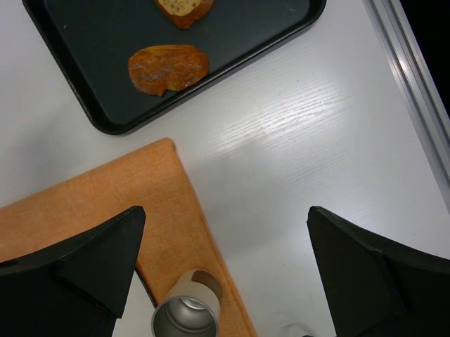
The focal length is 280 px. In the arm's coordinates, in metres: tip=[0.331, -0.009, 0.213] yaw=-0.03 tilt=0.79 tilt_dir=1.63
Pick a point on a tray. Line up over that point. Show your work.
Tray: at (91, 36)
Going straight down, the gripper lands at: (242, 176)
Error right in the image ≈ -0.205 m
Error up in the image ≈ 0.192 m
Image right, in the arm's axes = (cos(yaw), sin(yaw)) = (cos(-0.03), sin(-0.03)) = (1.000, -0.030)
Image up, in the arm's axes = (-sin(yaw), cos(yaw)) = (0.030, 1.000)
Move = error right · image right + error up · image up = -0.205 · (1.000, -0.030) + 0.192 · (0.030, 1.000) = (-0.199, 0.198) m
New position = tip + move = (0.331, -0.009) + (-0.199, 0.198) = (0.132, 0.189) m
Length of the move = √((-0.199)² + 0.198²) = 0.281 m
Lined up before moving (within 0.02 m)? 0.281 ≥ 0.02, so no
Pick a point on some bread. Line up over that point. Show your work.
Bread: at (172, 67)
Going straight down, the gripper lands at: (242, 176)
Error right in the image ≈ -0.087 m
Error up in the image ≈ 0.140 m
Image right, in the arm's axes = (cos(yaw), sin(yaw)) = (cos(-0.03), sin(-0.03)) = (1.000, -0.030)
Image up, in the arm's axes = (-sin(yaw), cos(yaw)) = (0.030, 1.000)
Move = error right · image right + error up · image up = -0.087 · (1.000, -0.030) + 0.140 · (0.030, 1.000) = (-0.083, 0.143) m
New position = tip + move = (0.331, -0.009) + (-0.083, 0.143) = (0.248, 0.134) m
Length of the move = √((-0.083)² + 0.143²) = 0.165 m
Lined up before moving (within 0.02 m)? 0.165 ≥ 0.02, so no
